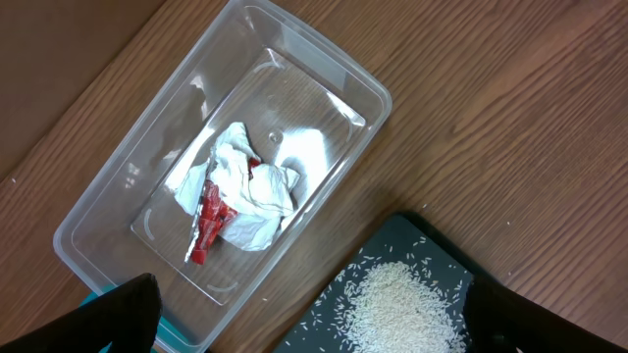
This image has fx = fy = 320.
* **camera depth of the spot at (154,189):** 39.8 cm
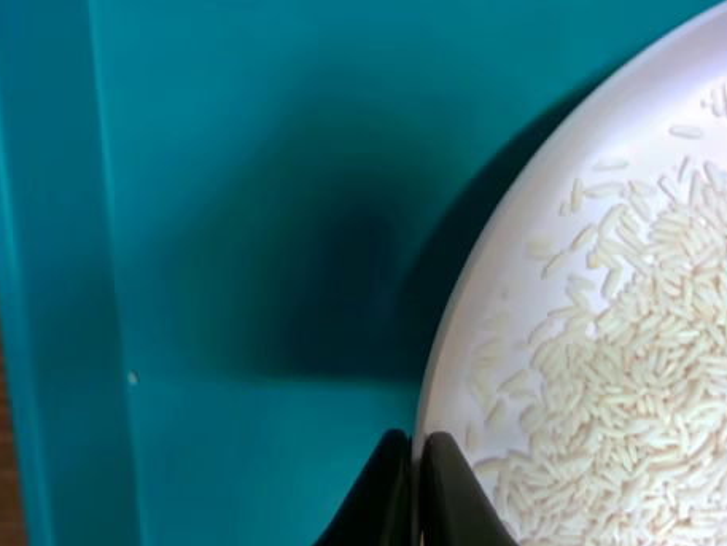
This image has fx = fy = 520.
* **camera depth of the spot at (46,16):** 10.8 cm
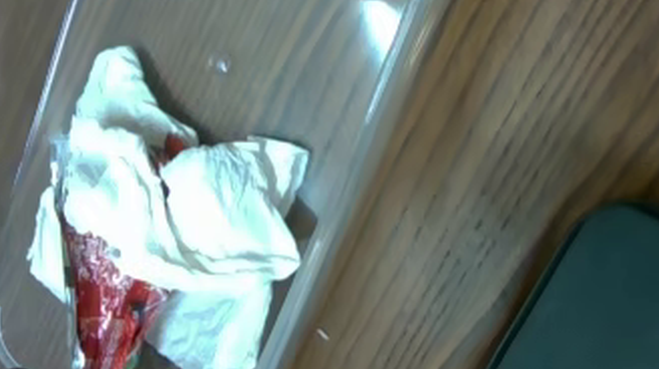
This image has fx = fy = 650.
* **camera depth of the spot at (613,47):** 23.7 cm
